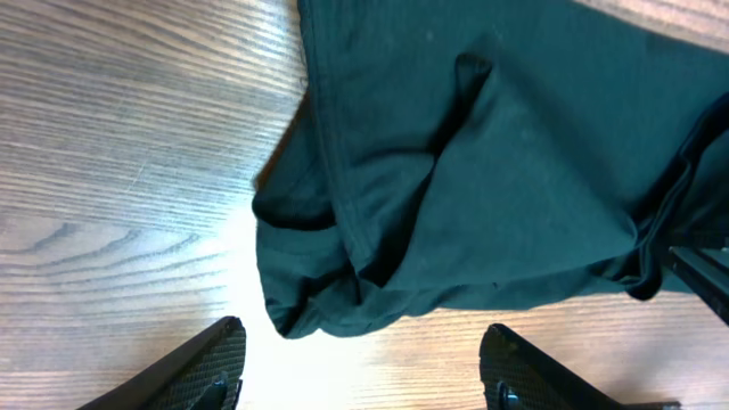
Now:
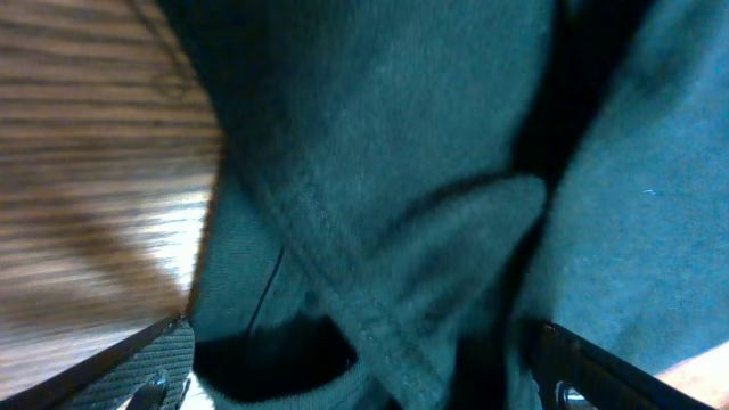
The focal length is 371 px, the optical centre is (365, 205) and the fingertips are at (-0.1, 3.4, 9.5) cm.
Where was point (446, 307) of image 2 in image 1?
[379, 205]
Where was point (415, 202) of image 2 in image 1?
[377, 150]
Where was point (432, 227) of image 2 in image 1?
[381, 164]
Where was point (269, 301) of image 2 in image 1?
[300, 185]
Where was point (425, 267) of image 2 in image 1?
[375, 182]
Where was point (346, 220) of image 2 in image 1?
[346, 149]
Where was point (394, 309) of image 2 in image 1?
[357, 199]
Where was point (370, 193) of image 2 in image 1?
[360, 141]
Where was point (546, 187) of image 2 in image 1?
[434, 159]
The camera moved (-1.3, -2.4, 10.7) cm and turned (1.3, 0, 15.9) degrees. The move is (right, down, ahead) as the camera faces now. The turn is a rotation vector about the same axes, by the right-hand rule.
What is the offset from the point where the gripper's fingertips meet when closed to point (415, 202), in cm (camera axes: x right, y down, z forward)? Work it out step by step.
Same point in image 1: (377, 150)
Lens distortion: small
Corrected for the turn = (377, 150) rotated by (-1.3, 0, -15.9) degrees = (363, 157)
Parallax in x = 363 - 415 = -52 px
Pixels from centre = 363 - 365 = -2 px
Depth = (focal length * move right - pixels from centre * move ahead) / parallax = (371 * (-1.3) - (-2) * 10.7) / (-52) = (-482.3 - (-21.4)) / (-52) = -460.9 / (-52) = 8.9 cm
Right of the camera = (x - centre x) * depth / focal length = (415 - 365) * 8.9 / 371 = 1.2 cm
Down from the camera = (y - centre y) * depth / focal length = (202 - 205) * 8.9 / 371 = -0.1 cm
Offset = (right, down, depth) - fingertips = (1.2, -0.1, 8.9) - (-0.1, 3.4, 9.5) = (1.3, -3.5, -0.6) cm
Between the fingers? no
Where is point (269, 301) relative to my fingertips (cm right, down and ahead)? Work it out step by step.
Same point in image 1: (300, 185)
Lens distortion: small
Corrected for the turn = (300, 185) rotated by (-1.3, 0, -15.9) degrees = (298, 212)
Parallax in y = 212 - 301 = -89 px
Pixels from centre = 212 - 205 = 7 px
Depth = (focal length * move down - pixels from centre * move ahead) / parallax = (371 * (-2.4) - 7 * 10.7) / (-89) = (-890.4 - 74.9) / (-89) = -965.3 / (-89) = 10.8 cm
Right of the camera = (x - centre x) * depth / focal length = (269 - 365) * 10.8 / 371 = -2.8 cm
Down from the camera = (y - centre y) * depth / focal length = (301 - 205) * 10.8 / 371 = 2.8 cm
Offset = (right, down, depth) - fingertips = (-2.8, 2.8, 10.8) - (-0.1, 3.4, 9.5) = (-2.7, -0.6, 1.3) cm
Between the fingers? maybe
